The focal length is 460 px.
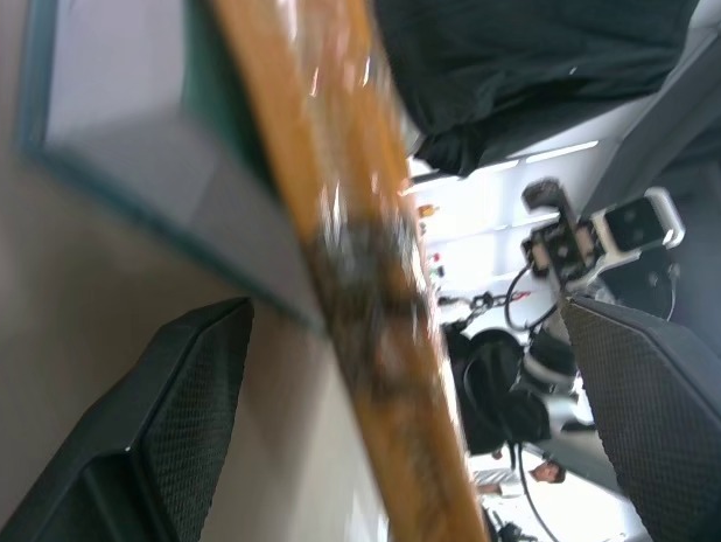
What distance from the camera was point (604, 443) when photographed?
88 mm

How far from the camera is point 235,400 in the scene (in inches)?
3.63

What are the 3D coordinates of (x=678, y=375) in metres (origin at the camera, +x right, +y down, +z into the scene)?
(0.046, 0.015, 0.065)

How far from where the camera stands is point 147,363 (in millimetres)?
69

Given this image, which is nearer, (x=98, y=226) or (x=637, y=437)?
(x=637, y=437)

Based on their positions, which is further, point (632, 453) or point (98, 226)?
point (98, 226)

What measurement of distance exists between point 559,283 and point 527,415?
0.598 ft

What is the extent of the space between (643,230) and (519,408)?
0.230 m

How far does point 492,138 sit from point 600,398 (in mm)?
846

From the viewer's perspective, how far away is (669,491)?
0.067 m

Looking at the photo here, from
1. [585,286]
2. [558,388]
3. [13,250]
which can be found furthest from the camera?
[558,388]

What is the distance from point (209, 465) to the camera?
79mm

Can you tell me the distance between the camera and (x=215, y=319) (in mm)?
83

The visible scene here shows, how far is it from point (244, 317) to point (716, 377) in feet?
0.259

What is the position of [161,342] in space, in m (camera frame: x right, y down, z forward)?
(-0.032, 0.012, 0.074)

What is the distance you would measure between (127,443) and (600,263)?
35.6cm

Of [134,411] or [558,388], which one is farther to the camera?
[558,388]

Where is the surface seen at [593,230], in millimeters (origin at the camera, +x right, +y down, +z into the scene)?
(175, -30, 343)

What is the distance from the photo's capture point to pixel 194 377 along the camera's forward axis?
0.235ft

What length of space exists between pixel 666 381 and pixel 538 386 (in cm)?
44.3

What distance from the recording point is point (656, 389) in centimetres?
6.9

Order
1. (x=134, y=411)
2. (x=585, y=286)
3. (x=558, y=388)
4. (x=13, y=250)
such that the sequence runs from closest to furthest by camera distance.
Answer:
(x=134, y=411) < (x=13, y=250) < (x=585, y=286) < (x=558, y=388)

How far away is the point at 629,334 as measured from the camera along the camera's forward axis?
0.077 metres
